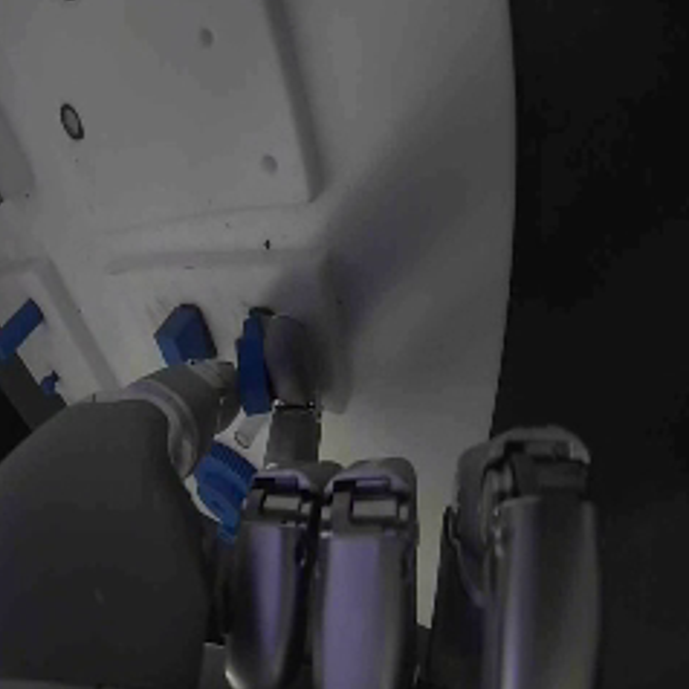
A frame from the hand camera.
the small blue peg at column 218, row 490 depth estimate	8.7 in
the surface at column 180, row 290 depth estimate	5.8 in
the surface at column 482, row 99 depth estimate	3.3 in
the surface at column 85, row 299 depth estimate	8.0 in
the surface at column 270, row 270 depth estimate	4.8 in
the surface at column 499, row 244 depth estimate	4.0 in
